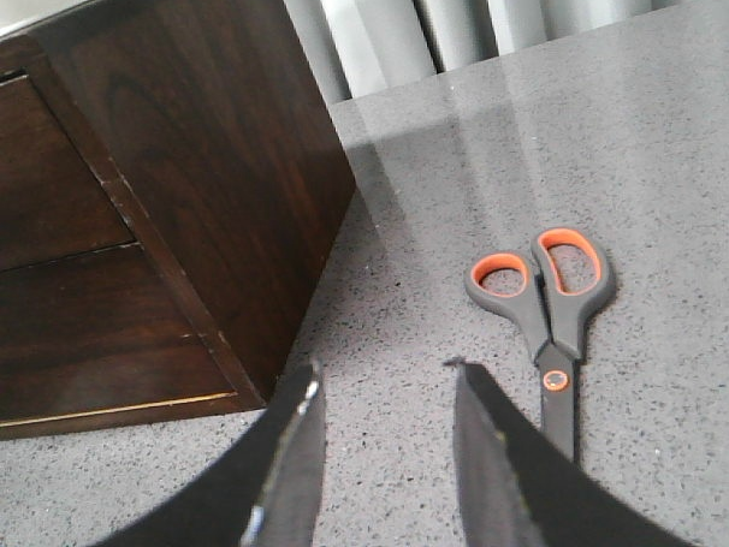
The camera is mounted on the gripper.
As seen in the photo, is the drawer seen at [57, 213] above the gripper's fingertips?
yes

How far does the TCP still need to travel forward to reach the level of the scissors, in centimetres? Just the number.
16.2

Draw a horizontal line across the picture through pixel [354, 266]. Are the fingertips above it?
no

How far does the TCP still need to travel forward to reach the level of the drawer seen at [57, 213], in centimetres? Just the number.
14.2

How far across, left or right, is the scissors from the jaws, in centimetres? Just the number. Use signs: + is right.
8.2

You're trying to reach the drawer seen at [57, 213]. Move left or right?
left

